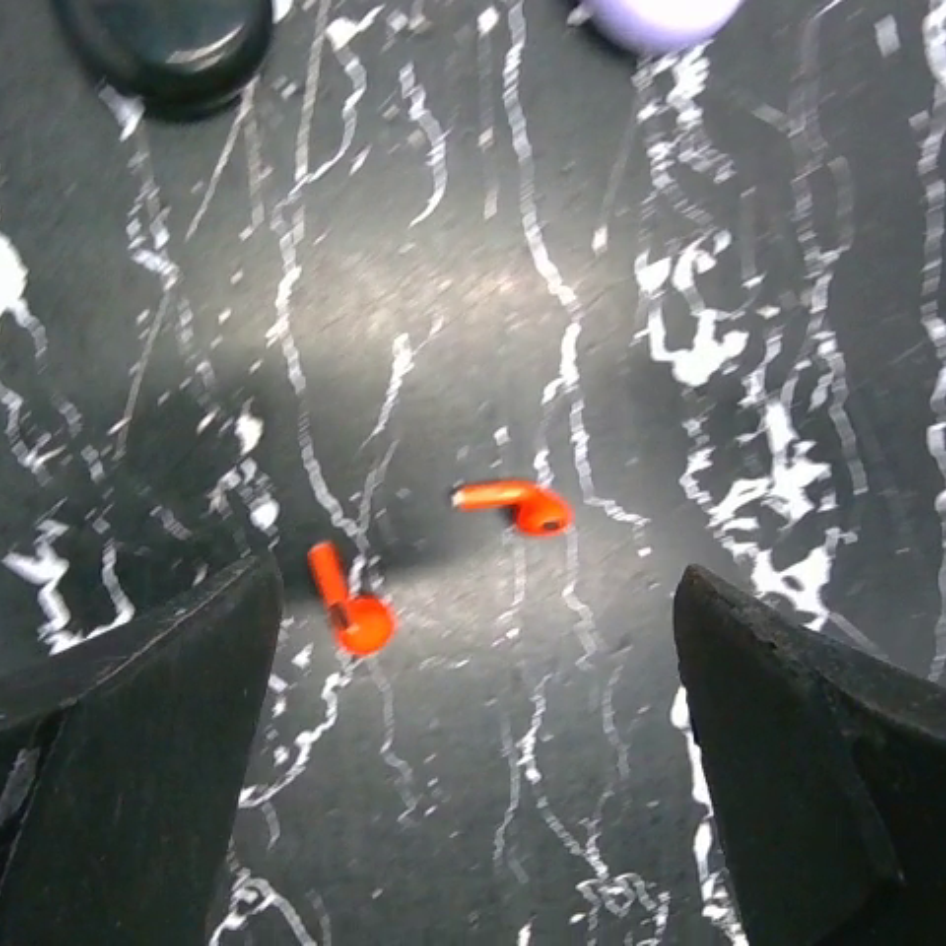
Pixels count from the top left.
Camera view: the lilac puck at x=657, y=28 left or right of the gripper?
=> Right
Given the gripper's current pointing direction, how far ahead of the fingertips is the lilac puck at x=657, y=28?
=> 14.1 centimetres
